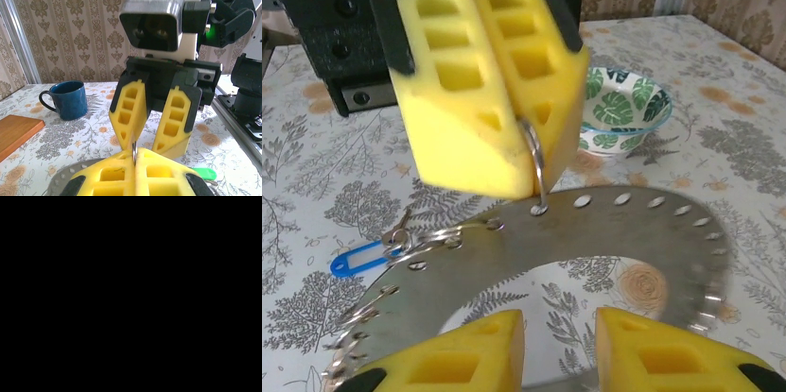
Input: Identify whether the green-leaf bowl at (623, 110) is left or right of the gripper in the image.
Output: Right
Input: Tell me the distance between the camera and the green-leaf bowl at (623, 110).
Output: 16.0 inches
